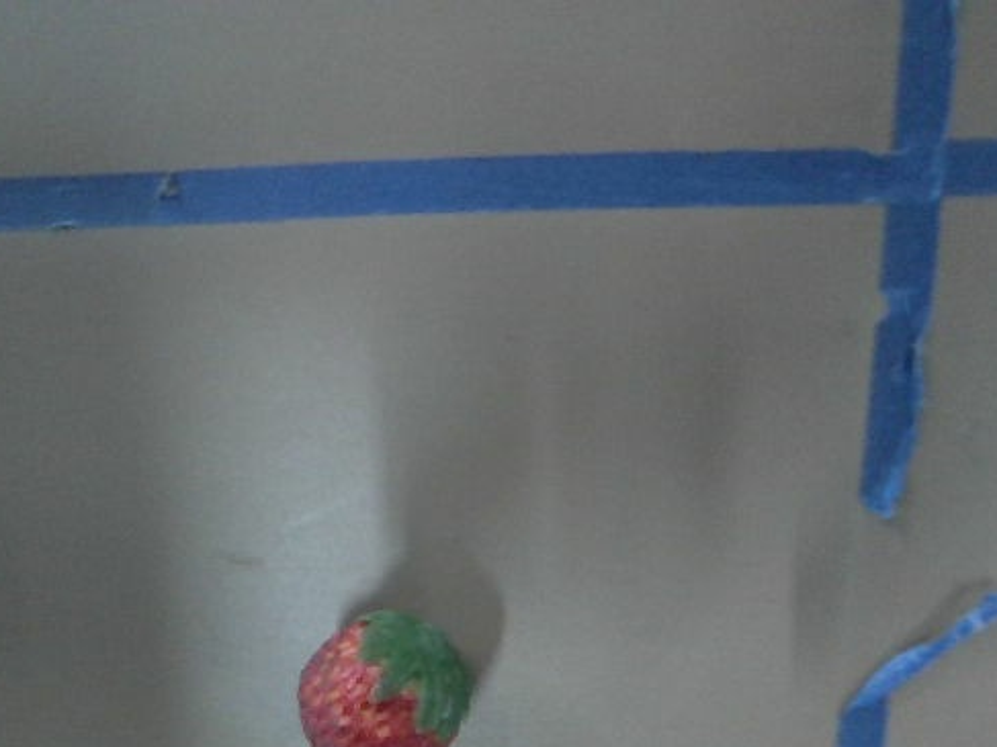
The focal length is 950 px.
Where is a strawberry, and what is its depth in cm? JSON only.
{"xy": [387, 684], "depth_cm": 17.2}
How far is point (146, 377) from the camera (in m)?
0.188
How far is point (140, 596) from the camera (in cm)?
19.8
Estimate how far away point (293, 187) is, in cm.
17.8
